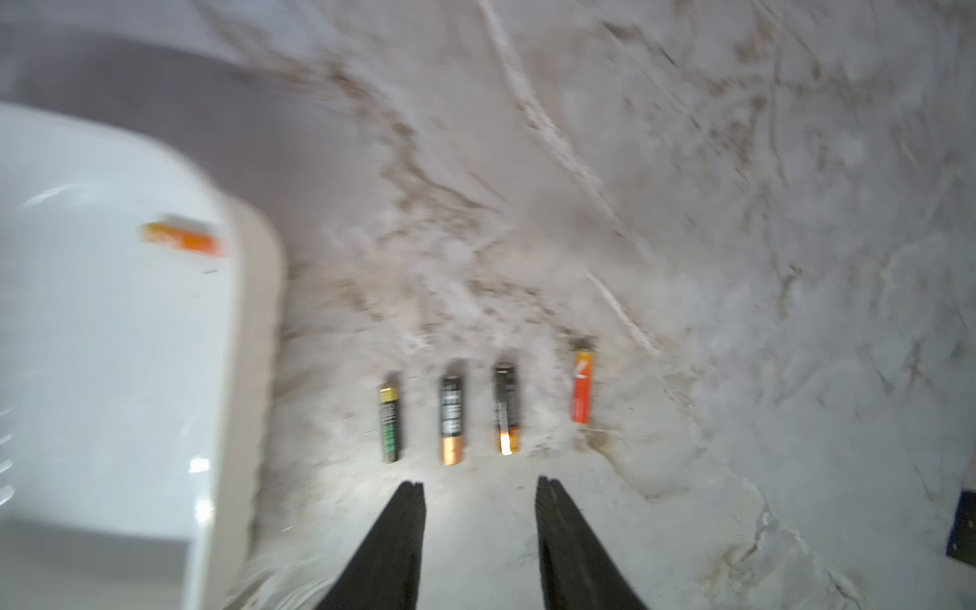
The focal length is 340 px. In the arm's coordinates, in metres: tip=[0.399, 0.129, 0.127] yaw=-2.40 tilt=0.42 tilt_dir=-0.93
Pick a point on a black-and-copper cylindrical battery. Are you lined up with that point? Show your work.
Black-and-copper cylindrical battery: at (452, 388)
Going straight down, the gripper lands at: (474, 380)
Gap right in the image ~ -0.013 m
Gap up in the image ~ -0.001 m
Image right, in the arm's axes = (cos(yaw), sin(yaw)) = (cos(-2.40), sin(-2.40)) = (-0.737, -0.675)
Image up, in the arm's axes = (-sin(yaw), cos(yaw)) = (0.675, -0.737)
Move = gap right * image right + gap up * image up = -0.013 * (-0.737, -0.675) + (-0.001) * (0.675, -0.737) = (0.009, 0.010) m
Goal = tip + move = (0.399, 0.129) + (0.009, 0.010) = (0.408, 0.139) m
Distance to move = sqrt(0.009**2 + 0.010**2) = 0.013 m
Lined up (within 0.02 m)? 0.013 < 0.02, so yes
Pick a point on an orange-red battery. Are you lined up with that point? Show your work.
Orange-red battery: at (584, 357)
Going straight down, the gripper lands at: (474, 380)
Gap right in the image ~ 0.067 m
Gap up in the image ~ 0.015 m
Image right, in the arm's axes = (cos(yaw), sin(yaw)) = (cos(-2.40), sin(-2.40)) = (-0.737, -0.675)
Image up, in the arm's axes = (-sin(yaw), cos(yaw)) = (0.675, -0.737)
Move = gap right * image right + gap up * image up = 0.067 * (-0.737, -0.675) + 0.015 * (0.675, -0.737) = (-0.039, -0.056) m
Goal = tip + move = (0.399, 0.129) + (-0.039, -0.056) = (0.360, 0.073) m
Distance to move = sqrt((-0.039)**2 + (-0.056)**2) = 0.068 m
Lined up (within 0.02 m)? 0.068 >= 0.02, so no
